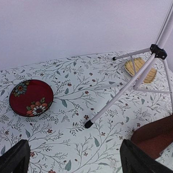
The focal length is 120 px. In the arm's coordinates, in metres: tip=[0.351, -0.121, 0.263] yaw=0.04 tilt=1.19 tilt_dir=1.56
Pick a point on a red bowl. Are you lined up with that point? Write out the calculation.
Red bowl: pixel (31, 97)
Where the gripper would land if lowered straight down: (64, 167)
Error right in the image ~ -0.126 m
Error up in the image ~ 0.222 m
Image right, in the arm's axes = (cos(yaw), sin(yaw)) = (cos(0.04), sin(0.04)) = (0.999, 0.040)
Image up, in the arm's axes = (-sin(yaw), cos(yaw)) = (-0.040, 0.999)
Move = error right * image right + error up * image up = -0.126 * (0.999, 0.040) + 0.222 * (-0.040, 0.999) = (-0.135, 0.217) m
Goal = tip + move = (0.351, -0.121) + (-0.135, 0.217) = (0.216, 0.096) m
Length of the move = sqrt((-0.135)**2 + 0.217**2) = 0.256 m
Lined up (within 0.02 m)? 0.256 >= 0.02, so no
